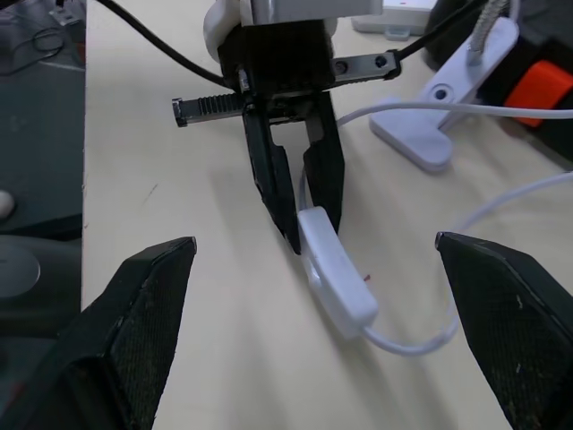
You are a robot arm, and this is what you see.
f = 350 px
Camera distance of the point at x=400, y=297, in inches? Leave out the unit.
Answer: 8.3
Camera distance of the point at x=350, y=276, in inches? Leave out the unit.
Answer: 5.7
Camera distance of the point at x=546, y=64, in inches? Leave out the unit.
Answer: 9.9
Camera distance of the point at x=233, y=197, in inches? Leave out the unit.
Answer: 9.6
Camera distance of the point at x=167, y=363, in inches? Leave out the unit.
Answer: 3.2
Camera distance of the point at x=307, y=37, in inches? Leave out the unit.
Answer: 6.2
